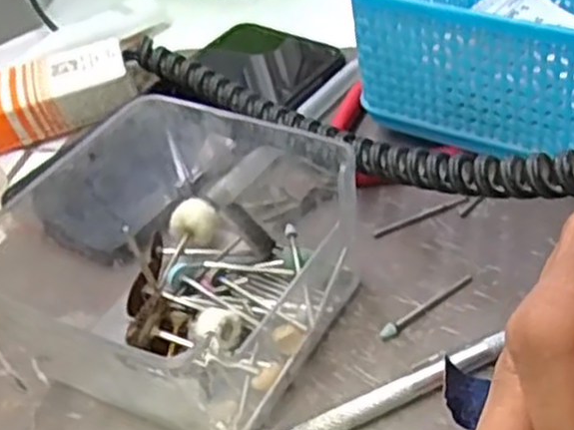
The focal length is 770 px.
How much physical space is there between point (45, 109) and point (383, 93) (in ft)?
0.55

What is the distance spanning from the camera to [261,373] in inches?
10.32

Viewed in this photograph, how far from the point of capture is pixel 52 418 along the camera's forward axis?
285 mm

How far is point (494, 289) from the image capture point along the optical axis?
0.28m

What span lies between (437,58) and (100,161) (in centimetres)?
13.2

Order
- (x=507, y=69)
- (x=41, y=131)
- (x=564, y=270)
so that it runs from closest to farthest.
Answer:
(x=564, y=270), (x=507, y=69), (x=41, y=131)

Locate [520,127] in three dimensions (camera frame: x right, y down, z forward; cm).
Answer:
(9.4, -3.6, 29.6)

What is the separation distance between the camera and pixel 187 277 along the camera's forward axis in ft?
0.97

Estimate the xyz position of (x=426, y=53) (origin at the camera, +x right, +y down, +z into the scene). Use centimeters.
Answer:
(5.7, -6.5, 30.4)

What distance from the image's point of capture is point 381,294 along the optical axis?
28.9cm

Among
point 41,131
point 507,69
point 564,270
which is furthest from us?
point 41,131

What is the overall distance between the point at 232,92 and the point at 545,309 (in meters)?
0.25

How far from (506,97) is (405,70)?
4.6 cm

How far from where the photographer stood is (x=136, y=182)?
0.31 m

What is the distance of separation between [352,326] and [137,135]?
0.11m

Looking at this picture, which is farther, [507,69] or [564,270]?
[507,69]

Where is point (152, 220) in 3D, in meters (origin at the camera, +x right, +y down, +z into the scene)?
(-0.050, 0.002, 0.319)

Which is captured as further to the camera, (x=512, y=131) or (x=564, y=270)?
(x=512, y=131)

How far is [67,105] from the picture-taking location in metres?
0.40

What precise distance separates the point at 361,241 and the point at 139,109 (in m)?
0.10

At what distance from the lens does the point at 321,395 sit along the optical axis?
262 mm

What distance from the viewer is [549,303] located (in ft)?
0.48
